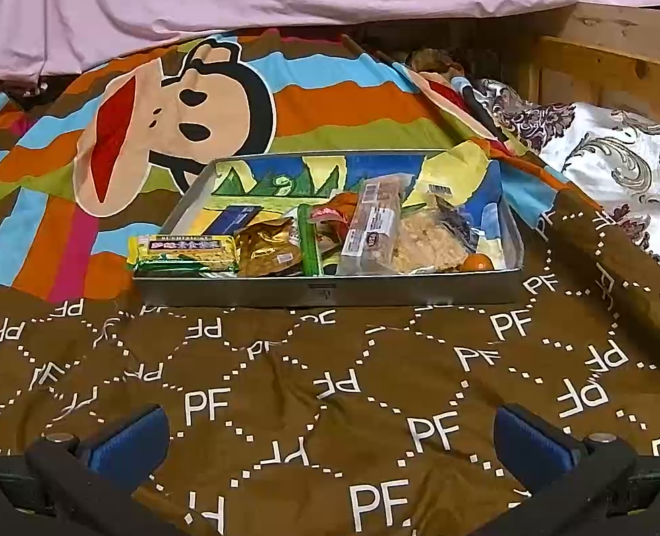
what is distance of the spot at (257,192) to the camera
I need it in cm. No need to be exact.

61

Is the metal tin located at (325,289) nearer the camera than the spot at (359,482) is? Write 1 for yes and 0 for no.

0

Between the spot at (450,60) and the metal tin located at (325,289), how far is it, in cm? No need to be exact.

60

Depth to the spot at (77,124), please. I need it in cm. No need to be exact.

68

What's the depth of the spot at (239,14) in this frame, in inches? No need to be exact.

31

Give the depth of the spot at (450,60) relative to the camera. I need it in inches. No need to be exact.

32

